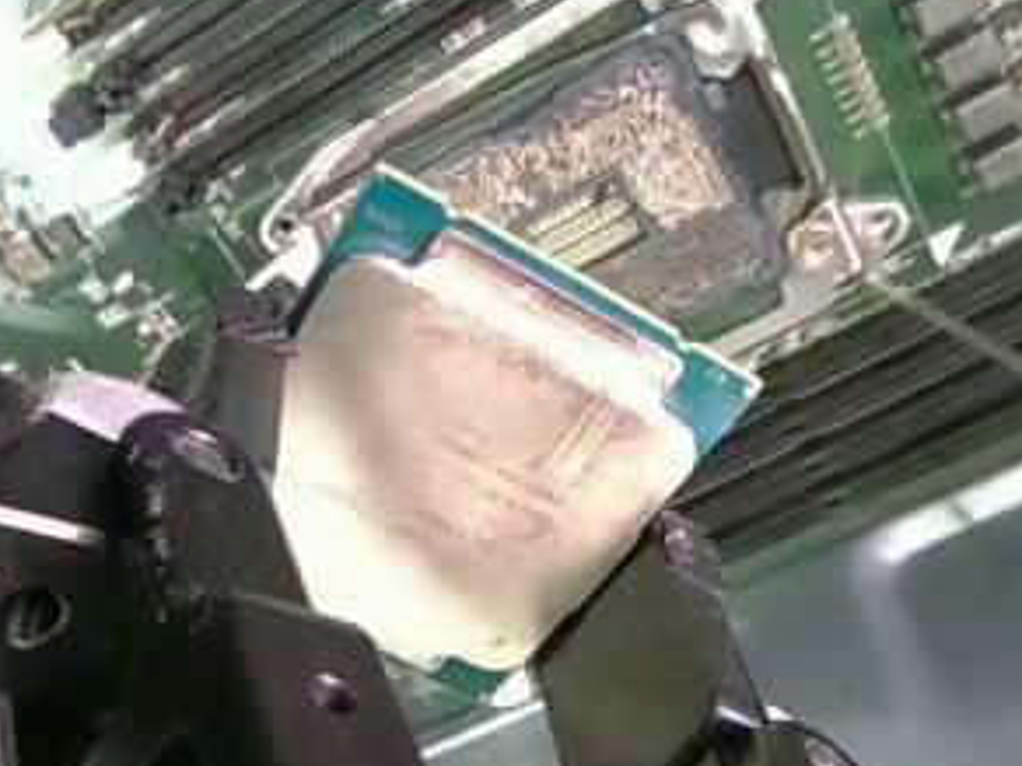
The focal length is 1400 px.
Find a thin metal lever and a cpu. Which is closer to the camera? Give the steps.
Thin metal lever: at (988, 355), depth ≈ 26.6 cm
Cpu: at (470, 445), depth ≈ 14.4 cm
Depths: 14.4 < 26.6
Closer to the camera: cpu
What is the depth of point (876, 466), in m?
0.281
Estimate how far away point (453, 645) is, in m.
0.158
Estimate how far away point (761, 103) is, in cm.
23.9
